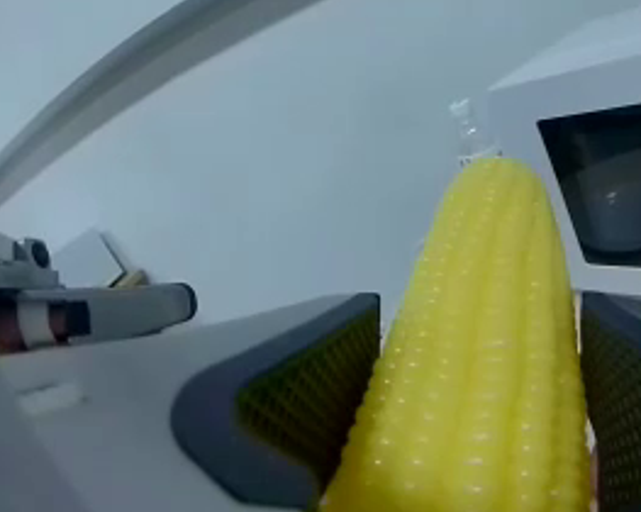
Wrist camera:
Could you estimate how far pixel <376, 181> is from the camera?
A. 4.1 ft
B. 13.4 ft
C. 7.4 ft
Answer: A
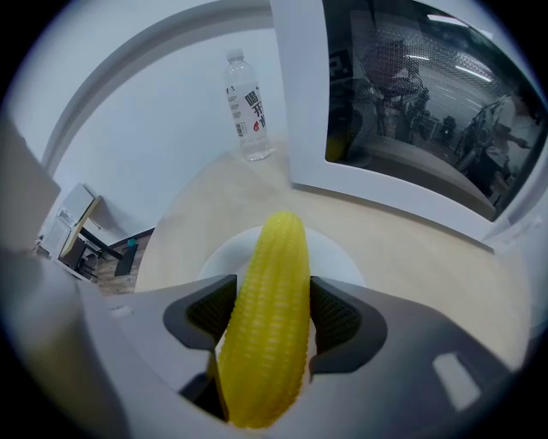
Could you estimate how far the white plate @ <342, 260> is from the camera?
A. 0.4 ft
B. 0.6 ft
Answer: A
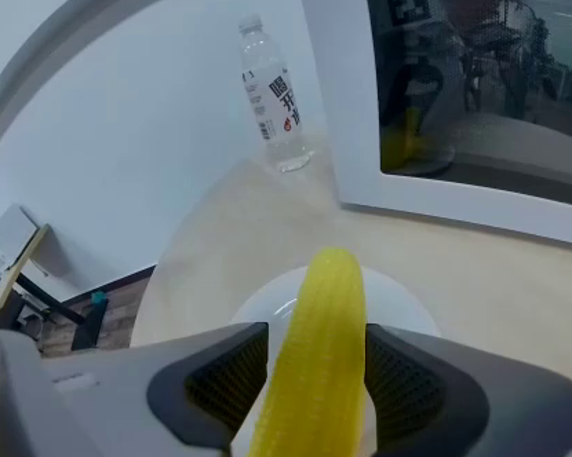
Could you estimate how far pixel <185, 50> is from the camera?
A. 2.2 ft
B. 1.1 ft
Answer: A
